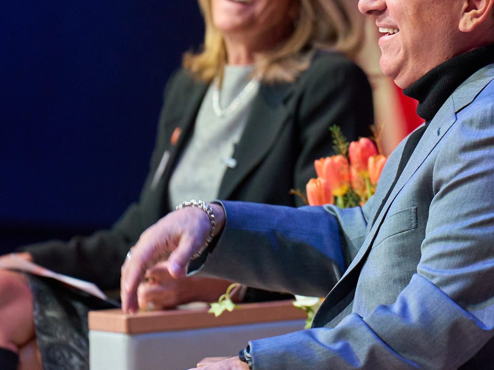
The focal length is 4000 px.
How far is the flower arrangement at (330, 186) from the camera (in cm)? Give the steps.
Opposite edges: (340, 127), (214, 315)
True size ≈ 27.5 cm
Size in pixels = sqrt((340 - 214)^2 + (315 - 127)^2) = 226 px
Depth = focal length * true size / size in pixels = 4000 * 27.5 / 226 = 486.7 cm
